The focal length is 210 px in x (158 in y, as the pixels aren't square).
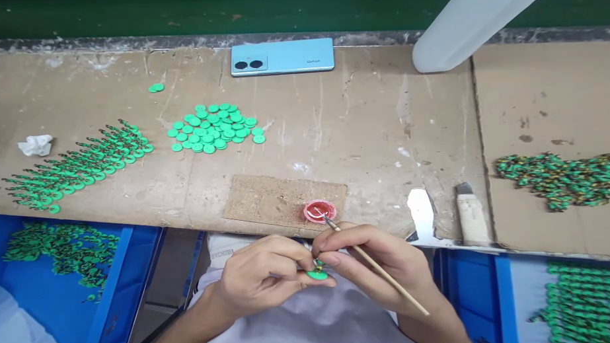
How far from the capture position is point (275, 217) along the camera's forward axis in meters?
0.28

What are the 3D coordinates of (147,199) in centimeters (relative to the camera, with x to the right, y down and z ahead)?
(-23.3, 5.2, 26.5)

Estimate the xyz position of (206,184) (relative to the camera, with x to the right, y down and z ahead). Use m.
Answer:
(-0.143, 0.025, 0.285)

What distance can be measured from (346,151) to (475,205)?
0.18 meters

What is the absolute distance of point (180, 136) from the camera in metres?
0.30

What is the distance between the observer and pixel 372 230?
0.17 m

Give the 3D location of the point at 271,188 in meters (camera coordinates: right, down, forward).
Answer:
(-0.049, 0.031, 0.295)

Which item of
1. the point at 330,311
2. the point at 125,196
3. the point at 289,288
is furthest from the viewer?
the point at 330,311

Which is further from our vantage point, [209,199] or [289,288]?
[209,199]

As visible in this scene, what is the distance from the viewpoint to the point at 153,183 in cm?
27.5

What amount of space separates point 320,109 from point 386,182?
0.17 m

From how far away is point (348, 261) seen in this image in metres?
0.17

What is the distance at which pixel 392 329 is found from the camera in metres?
0.25

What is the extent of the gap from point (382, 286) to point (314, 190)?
0.541 feet

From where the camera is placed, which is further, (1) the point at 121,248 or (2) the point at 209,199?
(1) the point at 121,248

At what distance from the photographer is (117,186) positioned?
26.6 cm

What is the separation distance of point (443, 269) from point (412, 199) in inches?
13.80

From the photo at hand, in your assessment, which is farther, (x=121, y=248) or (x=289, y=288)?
(x=121, y=248)

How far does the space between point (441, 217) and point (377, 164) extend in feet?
0.40

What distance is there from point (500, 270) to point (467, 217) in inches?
8.78

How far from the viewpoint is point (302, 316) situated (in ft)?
0.89

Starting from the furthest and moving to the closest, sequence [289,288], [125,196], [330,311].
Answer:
[330,311]
[125,196]
[289,288]

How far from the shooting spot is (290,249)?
16.5cm
